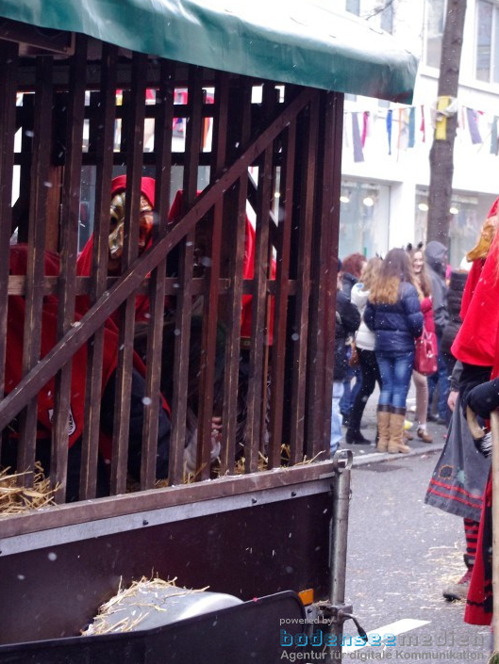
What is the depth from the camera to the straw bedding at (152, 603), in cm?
335.9
